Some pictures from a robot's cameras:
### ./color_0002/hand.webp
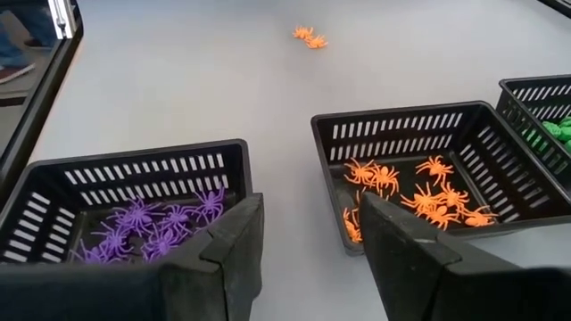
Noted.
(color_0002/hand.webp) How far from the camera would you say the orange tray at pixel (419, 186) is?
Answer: about 253 mm
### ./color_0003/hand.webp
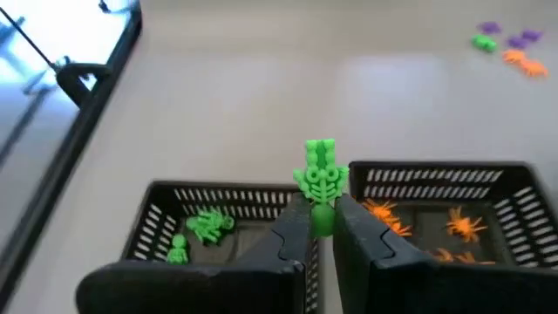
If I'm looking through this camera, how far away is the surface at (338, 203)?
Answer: about 94 mm
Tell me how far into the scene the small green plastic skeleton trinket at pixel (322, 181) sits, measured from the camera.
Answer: about 99 mm
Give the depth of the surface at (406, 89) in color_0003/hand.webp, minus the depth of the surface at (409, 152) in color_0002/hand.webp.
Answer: 115 mm
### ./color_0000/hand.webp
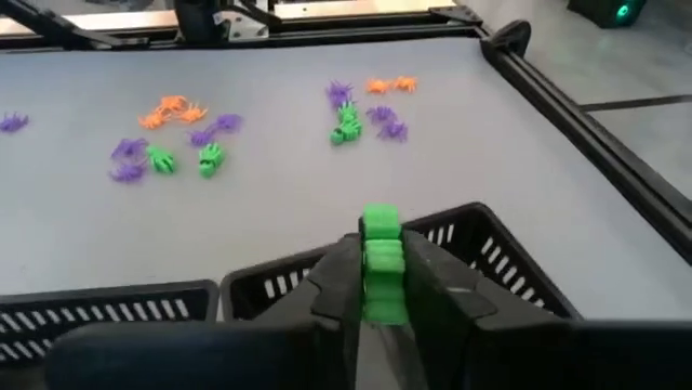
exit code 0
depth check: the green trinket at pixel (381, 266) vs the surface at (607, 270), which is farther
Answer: the surface at (607, 270)
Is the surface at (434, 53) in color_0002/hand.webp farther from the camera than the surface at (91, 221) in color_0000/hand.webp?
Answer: yes
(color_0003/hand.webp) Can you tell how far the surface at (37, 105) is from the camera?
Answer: about 423 mm
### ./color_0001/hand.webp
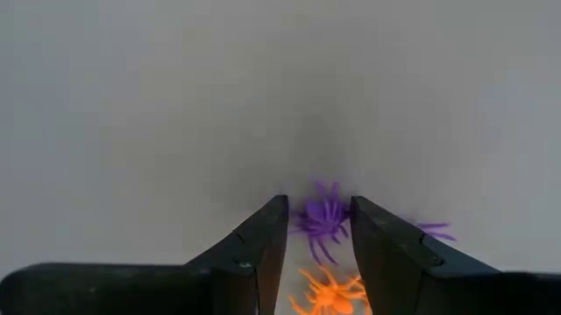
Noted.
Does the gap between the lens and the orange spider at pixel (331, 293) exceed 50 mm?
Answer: yes
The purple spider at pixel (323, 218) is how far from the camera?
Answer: about 113 mm
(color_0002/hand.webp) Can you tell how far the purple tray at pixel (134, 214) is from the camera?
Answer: about 231 mm
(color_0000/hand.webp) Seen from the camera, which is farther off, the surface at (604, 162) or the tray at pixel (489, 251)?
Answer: the surface at (604, 162)
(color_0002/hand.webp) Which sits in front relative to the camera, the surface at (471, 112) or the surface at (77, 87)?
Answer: the surface at (471, 112)
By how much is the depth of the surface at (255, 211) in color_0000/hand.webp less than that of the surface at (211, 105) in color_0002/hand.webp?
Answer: 49 mm
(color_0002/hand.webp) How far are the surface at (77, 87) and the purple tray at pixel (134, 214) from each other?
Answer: about 215 mm
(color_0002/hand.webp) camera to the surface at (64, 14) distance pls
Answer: about 401 mm
